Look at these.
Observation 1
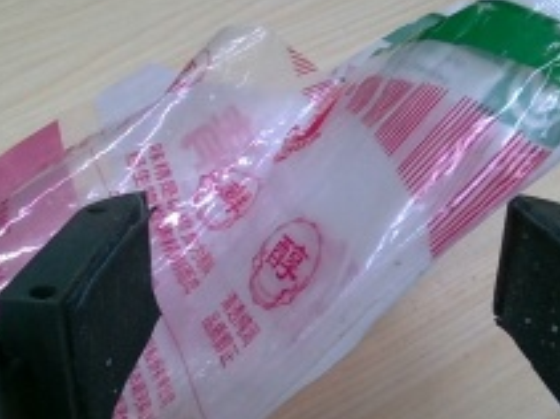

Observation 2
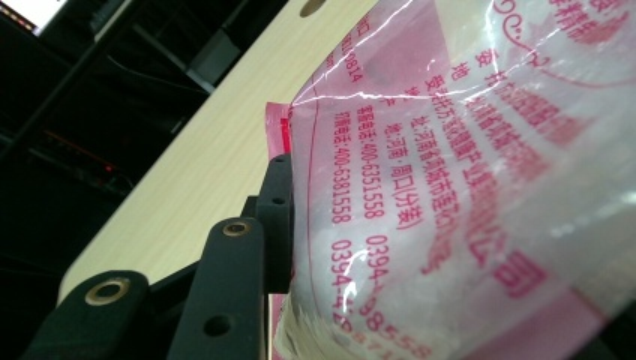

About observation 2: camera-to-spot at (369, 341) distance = 6.3 centimeters
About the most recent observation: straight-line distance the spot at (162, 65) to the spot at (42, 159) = 66.4 centimeters
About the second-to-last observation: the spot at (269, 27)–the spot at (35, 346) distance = 25.7 centimeters
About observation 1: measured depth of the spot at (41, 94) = 28.0 centimeters
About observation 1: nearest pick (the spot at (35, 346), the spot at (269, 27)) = The spot at (35, 346)
